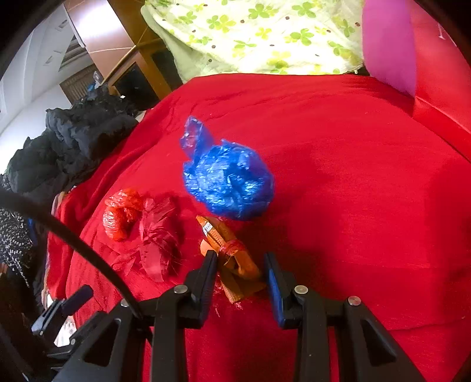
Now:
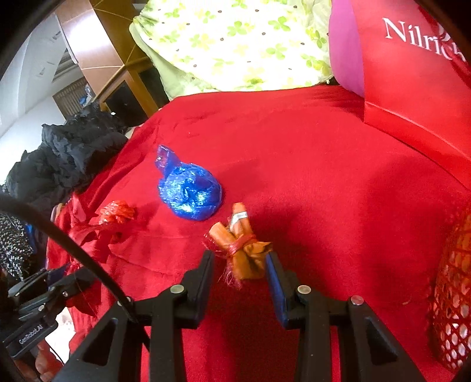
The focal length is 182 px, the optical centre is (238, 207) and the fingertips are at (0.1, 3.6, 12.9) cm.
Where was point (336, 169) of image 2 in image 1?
[394, 165]
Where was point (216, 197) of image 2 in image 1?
[269, 190]
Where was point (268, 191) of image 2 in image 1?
[333, 185]
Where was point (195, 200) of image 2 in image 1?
[242, 194]
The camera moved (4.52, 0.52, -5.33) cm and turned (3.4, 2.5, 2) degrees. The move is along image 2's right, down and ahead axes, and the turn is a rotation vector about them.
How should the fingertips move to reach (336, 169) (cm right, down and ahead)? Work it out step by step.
In image 1: (394, 165)
Lens distortion: too large to triangulate
Depth by eye ≈ 19.3 cm
Right of the camera ≈ 11.9 cm
Down from the camera ≈ -4.6 cm
Offset = (right, down, depth) − fingertips = (11.9, -4.6, 19.3) − (0.1, 3.6, 12.9) = (11.8, -8.2, 6.4) cm
Between the fingers? no
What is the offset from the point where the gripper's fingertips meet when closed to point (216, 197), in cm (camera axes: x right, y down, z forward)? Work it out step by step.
In image 1: (269, 190)
Lens distortion: small
Corrected for the turn = (269, 190) rotated by (-3.4, -2.5, -2) degrees = (260, 200)
Shift in x = 260 − 216 = 44 px
Pixels from centre = 260 − 238 = 22 px
Depth = (focal length × move right − pixels from centre × move ahead) / shift = (182 × 4.52 − 22 × (-5.33)) / 44 = (822.64 − (-117.26)) / 44 = 939.9 / 44 = 21.4 cm
Right of the camera = (x − centre x) × depth / focal length = (216 − 238) × 21.4 / 182 = -2.6 cm
Down from the camera = (y − centre y) × depth / focal length = (197 − 207) × 21.4 / 182 = -1.2 cm
Offset = (right, down, depth) − fingertips = (-2.6, -1.2, 21.4) − (0.1, 3.6, 12.9) = (-2.7, -4.8, 8.5) cm
Between the fingers? no
